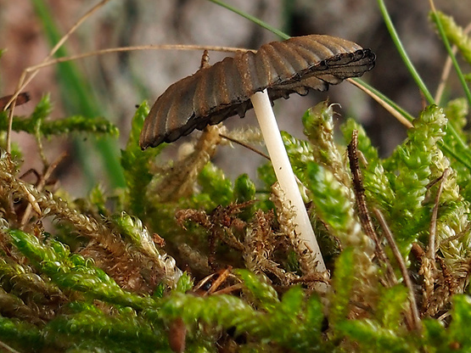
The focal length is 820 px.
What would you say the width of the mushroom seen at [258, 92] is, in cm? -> 2.4 cm
